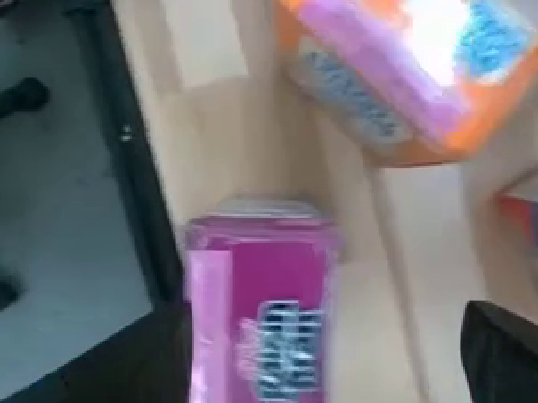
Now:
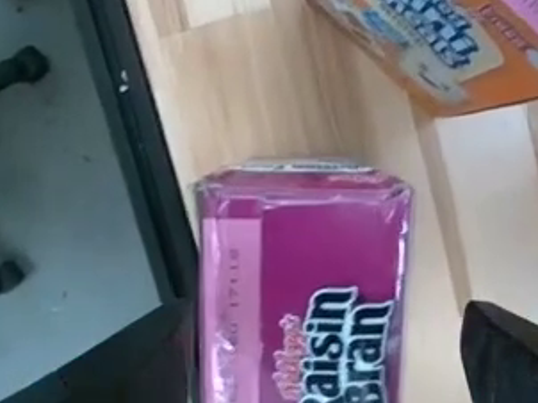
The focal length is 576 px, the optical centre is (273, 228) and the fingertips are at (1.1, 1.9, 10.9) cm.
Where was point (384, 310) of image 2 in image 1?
[316, 316]
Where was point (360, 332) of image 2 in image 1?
[299, 332]
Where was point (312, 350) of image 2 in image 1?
[264, 344]
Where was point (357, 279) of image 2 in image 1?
[297, 294]
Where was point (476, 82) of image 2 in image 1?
[402, 146]
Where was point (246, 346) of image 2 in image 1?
[217, 341]
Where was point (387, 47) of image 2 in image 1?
[339, 114]
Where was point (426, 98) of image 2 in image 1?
[372, 153]
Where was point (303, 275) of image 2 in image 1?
[259, 291]
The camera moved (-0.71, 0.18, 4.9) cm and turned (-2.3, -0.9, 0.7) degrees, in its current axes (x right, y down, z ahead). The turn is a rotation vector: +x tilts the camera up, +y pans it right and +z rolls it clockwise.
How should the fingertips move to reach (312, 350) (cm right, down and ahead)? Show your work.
Match in image 1: (264, 344)
Lens distortion: small
Without the rotation = (264, 344) rotated by (2.3, 0.9, -0.7) degrees = (274, 320)
Parallax in x = 274 - 312 = -38 px
Pixels from centre = 274 - 273 = 1 px
Depth = (focal length · move right - pixels from centre · move ahead) / parallax = (576 · (-0.71) - 1 · 4.9) / (-38) = (-408.96 - 4.9) / (-38) = -413.86 / (-38) = 10.9 cm
Right of the camera = (x - centre x) · depth / focal length = (312 - 273) · 10.9 / 576 = 0.7 cm
Down from the camera = (y - centre y) · depth / focal length = (350 - 228) · 10.9 / 576 = 2.3 cm
Offset = (right, down, depth) - fingertips = (0.7, 2.3, 10.9) - (1.1, 1.9, 10.9) = (-0.4, 0.4, 0.0) cm
If I closed now, would that point be between the fingertips? yes
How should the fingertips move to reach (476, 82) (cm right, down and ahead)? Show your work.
Match in image 1: (402, 146)
Lens distortion: small
Without the rotation = (402, 146) rotated by (2.3, 0.9, -0.7) degrees = (411, 120)
Parallax in x = 411 - 476 = -65 px
Pixels from centre = 411 - 273 = 138 px
Depth = (focal length · move right - pixels from centre · move ahead) / parallax = (576 · (-0.71) - 138 · 4.9) / (-65) = (-408.96 - 676.2) / (-65) = -1085.16 / (-65) = 16.7 cm
Right of the camera = (x - centre x) · depth / focal length = (476 - 273) · 16.7 / 576 = 5.9 cm
Down from the camera = (y - centre y) · depth / focal length = (82 - 228) · 16.7 / 576 = -4.2 cm
Offset = (right, down, depth) - fingertips = (5.9, -4.2, 16.7) - (1.1, 1.9, 10.9) = (4.8, -6.1, 5.8) cm
If I closed now, would that point be between the fingertips? no
